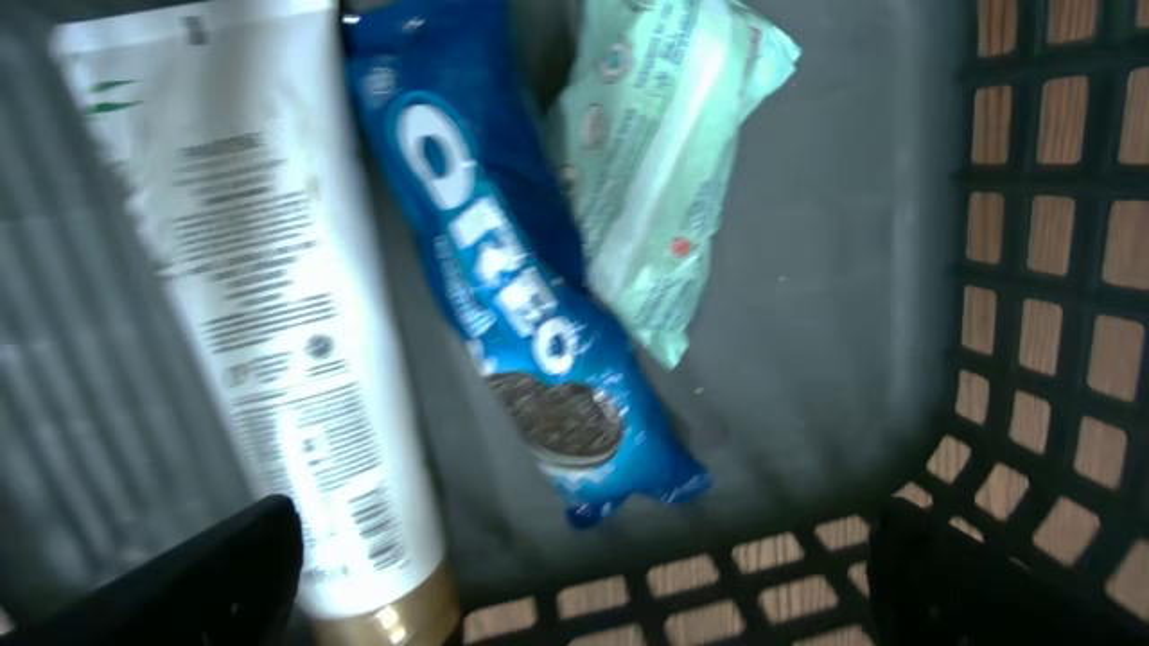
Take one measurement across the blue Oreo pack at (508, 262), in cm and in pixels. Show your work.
True span ≈ 4.7 cm
Edge pixels: (437, 293), (577, 233)
Span in pixels = √((577 - 437)² + (293 - 233)²) = 152 px
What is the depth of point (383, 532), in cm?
18.4
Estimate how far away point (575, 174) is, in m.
0.172
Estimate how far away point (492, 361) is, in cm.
17.9
